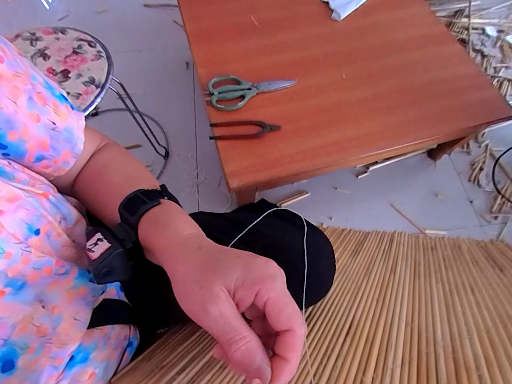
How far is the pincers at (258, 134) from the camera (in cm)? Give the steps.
Edge pixels: (212, 128), (277, 124)
True span across the view ≈ 14.7 cm
Span in pixels = √((277 − 212)² + (128 − 124)²) = 65 px
Focal length ≈ 260 px
Depth = focal length × true span / span in pixels = 260 × 14.7 / 65 = 58.8 cm
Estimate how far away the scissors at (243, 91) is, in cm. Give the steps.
Edge pixels: (208, 82), (293, 85)
True span across the view ≈ 20.8 cm
Span in pixels = √((293 − 208)² + (85 − 82)²) = 85 px
Depth = focal length × true span / span in pixels = 260 × 20.8 / 85 = 63.6 cm
